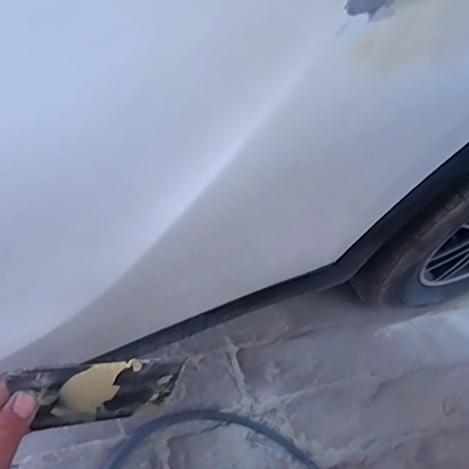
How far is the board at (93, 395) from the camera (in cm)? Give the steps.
Edge pixels: (8, 389), (183, 364)
Real span ~ 14.1 cm
Span in pixels = sqrt((183 - 8)**2 + (389 - 364)**2) = 177 px
Focal length ~ 480 px
Depth = focal length * real span / span in pixels = 480 * 14.1 / 177 = 38.2 cm
